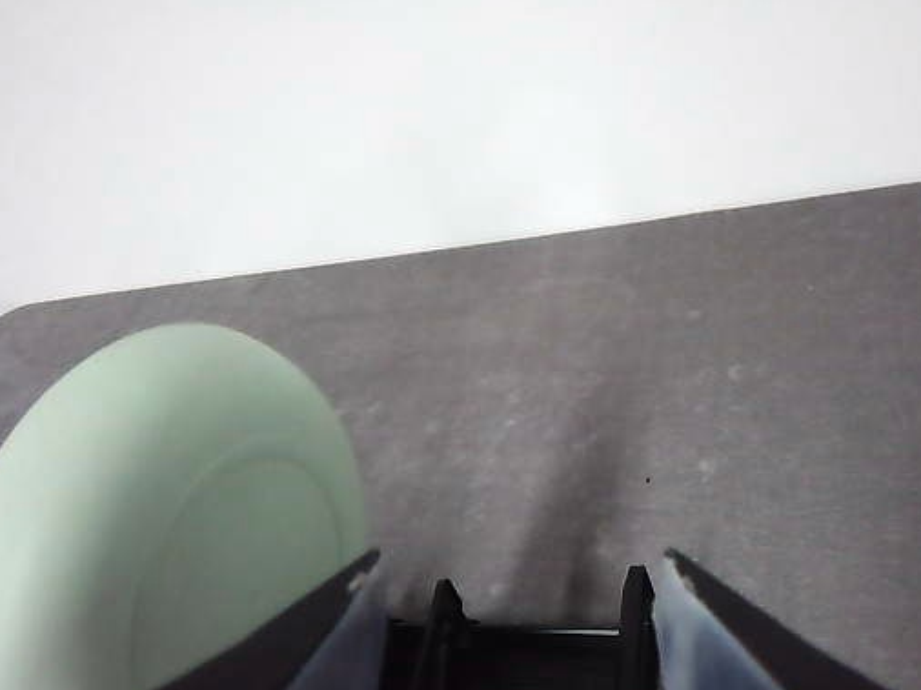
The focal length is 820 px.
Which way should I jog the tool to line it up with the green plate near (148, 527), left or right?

Left

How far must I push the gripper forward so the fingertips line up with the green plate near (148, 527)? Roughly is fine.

About 14 centimetres

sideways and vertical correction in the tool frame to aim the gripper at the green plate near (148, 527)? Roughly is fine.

12 centimetres left / 6 centimetres down

